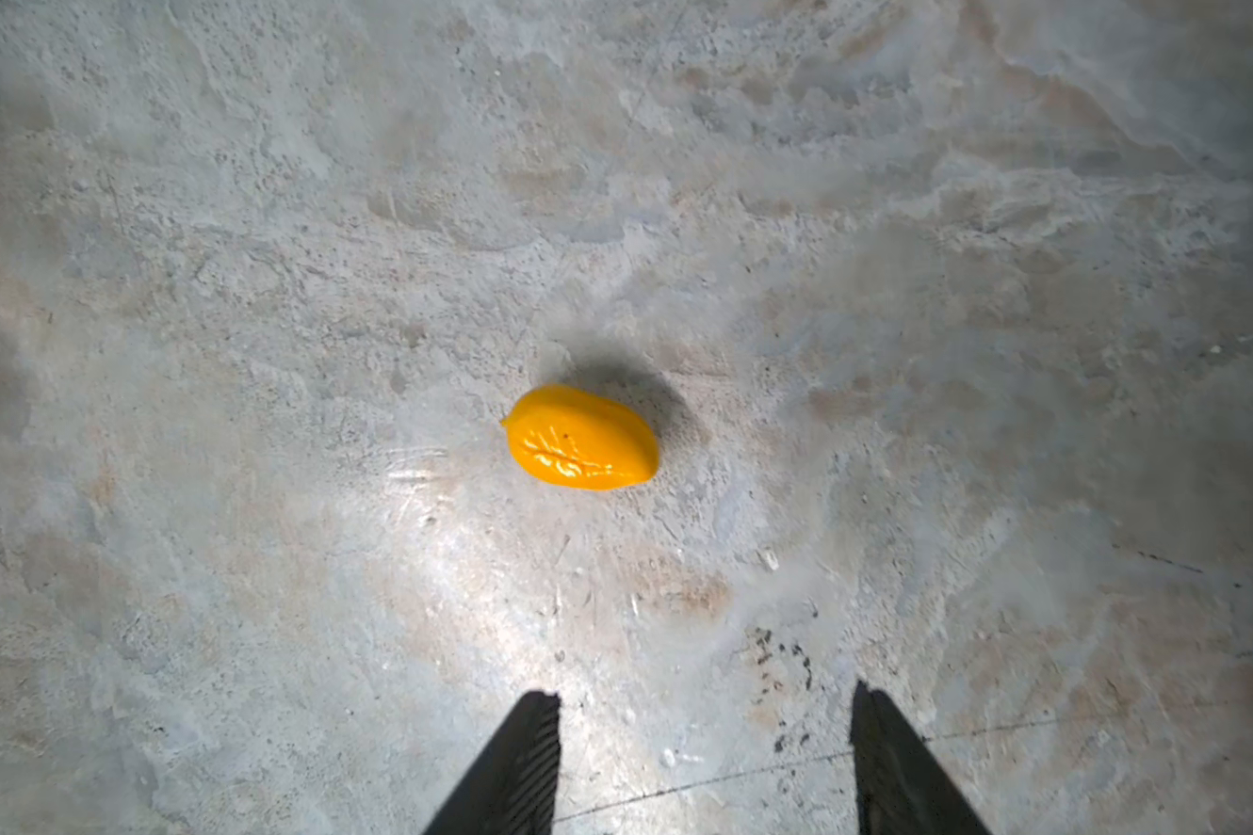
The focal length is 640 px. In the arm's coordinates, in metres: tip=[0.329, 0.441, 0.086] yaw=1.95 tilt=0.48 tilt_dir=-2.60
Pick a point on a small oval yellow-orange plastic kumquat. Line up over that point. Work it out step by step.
Small oval yellow-orange plastic kumquat: pixel (579, 439)
Spot straight below the gripper: (715, 566)
Gap right in the picture ≈ -0.032 m
Gap up in the picture ≈ 0.034 m
Picture right, in the arm's axes = (cos(yaw), sin(yaw)) = (cos(1.95), sin(1.95)) = (-0.370, 0.929)
Picture up, in the arm's axes = (-sin(yaw), cos(yaw)) = (-0.929, -0.370)
Move = gap right × picture right + gap up × picture up = -0.032 × (-0.370, 0.929) + 0.034 × (-0.929, -0.370) = (-0.020, -0.042) m
Target = tip + move = (0.329, 0.441) + (-0.020, -0.042) = (0.309, 0.399) m
Distance to move = √((-0.020)² + (-0.042)²) = 0.047 m
Lined up before the move (within 0.02 m)? 0.047 ≥ 0.02, so no
